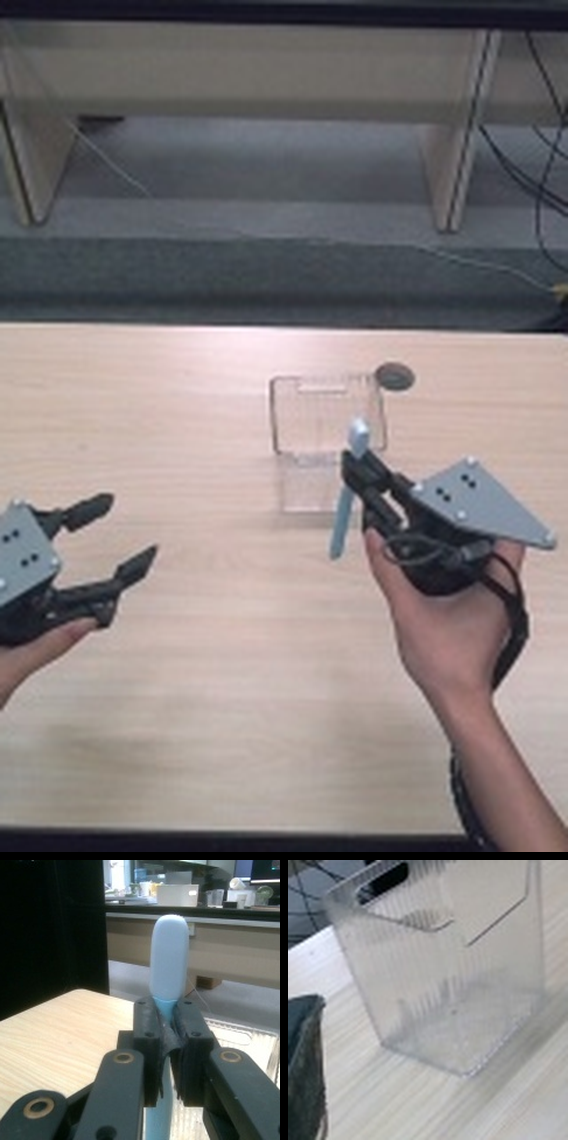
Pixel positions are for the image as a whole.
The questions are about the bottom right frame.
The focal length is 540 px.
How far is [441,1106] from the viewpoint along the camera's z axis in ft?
1.05

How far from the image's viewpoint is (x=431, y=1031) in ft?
1.06

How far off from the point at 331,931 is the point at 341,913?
25.3cm

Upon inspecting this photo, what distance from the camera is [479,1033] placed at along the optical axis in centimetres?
32.7

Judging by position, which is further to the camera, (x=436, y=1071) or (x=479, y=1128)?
(x=436, y=1071)

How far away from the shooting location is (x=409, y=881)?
0.37m

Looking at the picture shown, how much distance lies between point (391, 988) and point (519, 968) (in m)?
0.08

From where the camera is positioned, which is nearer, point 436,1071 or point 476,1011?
point 476,1011

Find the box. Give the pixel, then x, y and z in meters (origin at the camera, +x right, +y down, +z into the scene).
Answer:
[446,946], at (0.010, -0.028, 0.280)

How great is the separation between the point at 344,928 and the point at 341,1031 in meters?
0.11

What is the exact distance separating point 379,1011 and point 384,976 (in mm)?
36

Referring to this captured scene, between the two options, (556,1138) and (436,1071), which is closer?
(556,1138)

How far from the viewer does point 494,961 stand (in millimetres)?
319

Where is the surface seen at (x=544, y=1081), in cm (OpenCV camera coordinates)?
(6.8, 4.8, 32.0)

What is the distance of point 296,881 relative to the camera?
5.976 feet

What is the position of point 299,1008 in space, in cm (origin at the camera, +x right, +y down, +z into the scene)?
(-2.3, 0.2, 9.5)

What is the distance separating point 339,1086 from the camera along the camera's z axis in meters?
0.35

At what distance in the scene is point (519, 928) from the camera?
332 millimetres
